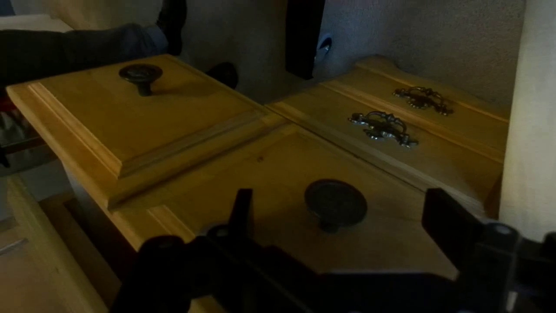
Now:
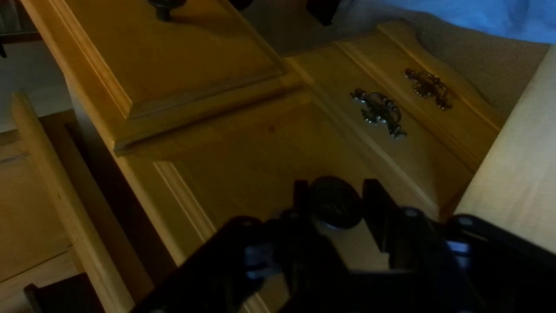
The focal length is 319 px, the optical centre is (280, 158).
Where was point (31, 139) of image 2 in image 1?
[27, 218]
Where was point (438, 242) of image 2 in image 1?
on the gripper
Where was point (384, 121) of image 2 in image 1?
[390, 135]
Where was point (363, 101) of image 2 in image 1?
[363, 123]
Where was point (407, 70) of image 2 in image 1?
[397, 90]
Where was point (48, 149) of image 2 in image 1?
[45, 224]
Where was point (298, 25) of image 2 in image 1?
[283, 90]
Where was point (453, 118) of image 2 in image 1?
[459, 120]
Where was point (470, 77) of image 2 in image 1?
[460, 85]
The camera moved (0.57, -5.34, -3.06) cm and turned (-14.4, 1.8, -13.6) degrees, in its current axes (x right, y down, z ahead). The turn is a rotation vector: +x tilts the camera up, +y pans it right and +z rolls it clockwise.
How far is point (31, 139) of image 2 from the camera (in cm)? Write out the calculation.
Match in image 1: (27, 218)
Lens distortion: small
Without the rotation = (27, 218) rotated by (14.4, -1.8, 13.6) degrees = (10, 74)
Parallax in y = 74 - 139 = -65 px
Pixels from centre = 74 - 158 = -84 px
Depth = (focal length * move down - pixels from centre * move ahead) / parallax = (319 * (-5.34) - (-84) * (-3.06)) / (-65) = (-1703.46 - 257.04) / (-65) = -1960.5 / (-65) = 30.2 cm
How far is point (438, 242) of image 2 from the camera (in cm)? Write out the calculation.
Match in image 1: it moves with the camera, so can't triangulate
Estimated depth ~ 10.0 cm
